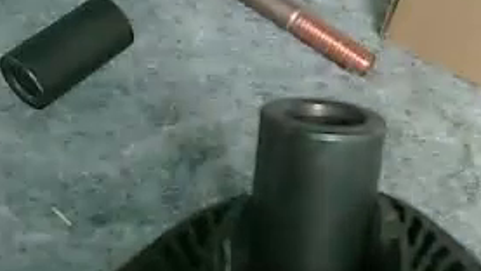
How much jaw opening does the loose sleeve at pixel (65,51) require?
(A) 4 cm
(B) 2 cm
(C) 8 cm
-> B
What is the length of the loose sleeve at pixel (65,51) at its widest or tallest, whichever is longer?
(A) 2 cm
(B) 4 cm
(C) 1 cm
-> B
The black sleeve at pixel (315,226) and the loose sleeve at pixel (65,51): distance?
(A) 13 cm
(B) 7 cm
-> A
